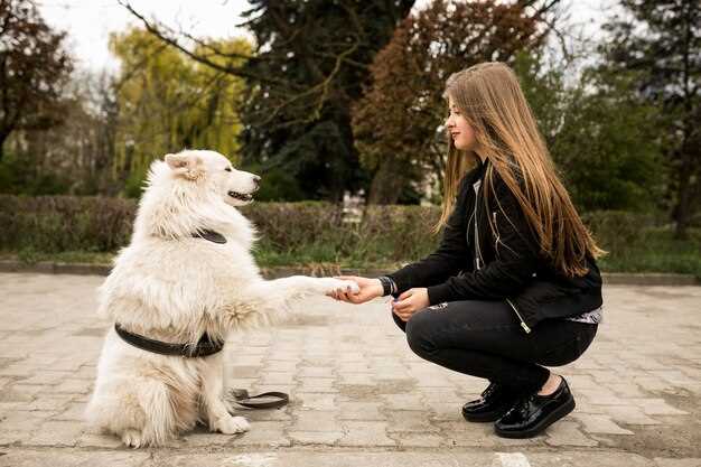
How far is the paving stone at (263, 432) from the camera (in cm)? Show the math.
Opposite edges: (229, 436), (288, 438)
Real span ~ 30.7 cm
Apparent span = sqrt((288 - 229)**2 + (438 - 436)**2) = 59 px
Focal length ~ 620 px
Distance = focal length * real span / apparent span = 620 * 30.7 / 59 = 322.6 cm
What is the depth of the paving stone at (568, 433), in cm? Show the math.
Opposite edges: (545, 441), (598, 442)
Real span ~ 28.4 cm
Apparent span = sqrt((598 - 545)**2 + (442 - 441)**2) = 53 px
Distance = focal length * real span / apparent span = 620 * 28.4 / 53 = 332.2 cm
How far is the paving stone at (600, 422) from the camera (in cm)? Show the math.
Opposite edges: (573, 416), (633, 433)
Real span ~ 35.5 cm
Apparent span = sqrt((633 - 573)**2 + (433 - 416)**2) = 62 px
Distance = focal length * real span / apparent span = 620 * 35.5 / 62 = 355.0 cm
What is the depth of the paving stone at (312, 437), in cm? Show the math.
Opposite edges: (289, 436), (341, 437)
Real span ~ 27.5 cm
Apparent span = sqrt((341 - 289)**2 + (437 - 436)**2) = 52 px
Distance = focal length * real span / apparent span = 620 * 27.5 / 52 = 327.9 cm
